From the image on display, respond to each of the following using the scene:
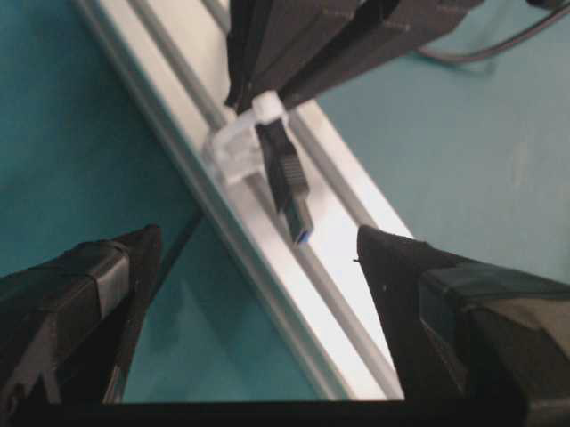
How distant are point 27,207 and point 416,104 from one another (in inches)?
7.24

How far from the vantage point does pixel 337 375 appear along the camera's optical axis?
0.637 feet

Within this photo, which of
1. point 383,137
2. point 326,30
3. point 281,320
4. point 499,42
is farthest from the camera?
point 499,42

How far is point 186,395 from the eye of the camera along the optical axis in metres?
0.201

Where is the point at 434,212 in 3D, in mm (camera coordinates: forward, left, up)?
(258, -73, -1)

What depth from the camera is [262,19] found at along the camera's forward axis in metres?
0.144

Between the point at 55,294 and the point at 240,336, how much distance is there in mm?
127

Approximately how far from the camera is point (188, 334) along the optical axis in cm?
21.0

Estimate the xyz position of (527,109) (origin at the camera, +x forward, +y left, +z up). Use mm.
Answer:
(299, -134, 53)

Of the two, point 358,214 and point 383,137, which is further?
point 383,137

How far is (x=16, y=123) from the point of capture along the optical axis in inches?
8.96

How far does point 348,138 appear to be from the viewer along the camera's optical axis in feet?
0.856

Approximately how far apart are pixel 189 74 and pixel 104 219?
66mm

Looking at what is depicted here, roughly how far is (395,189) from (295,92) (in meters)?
0.102

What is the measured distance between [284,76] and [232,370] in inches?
4.30

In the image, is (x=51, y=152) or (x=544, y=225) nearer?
(x=51, y=152)

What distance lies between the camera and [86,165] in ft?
0.747

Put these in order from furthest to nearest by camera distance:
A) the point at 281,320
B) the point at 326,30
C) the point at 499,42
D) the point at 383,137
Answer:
the point at 499,42
the point at 383,137
the point at 281,320
the point at 326,30

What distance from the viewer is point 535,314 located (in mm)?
86

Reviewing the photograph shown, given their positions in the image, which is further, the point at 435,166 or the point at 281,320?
the point at 435,166

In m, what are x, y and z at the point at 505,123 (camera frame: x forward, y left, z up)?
(0.291, -0.119, 0.044)

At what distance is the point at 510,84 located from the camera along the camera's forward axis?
11.95 inches

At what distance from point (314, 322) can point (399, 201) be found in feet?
0.267
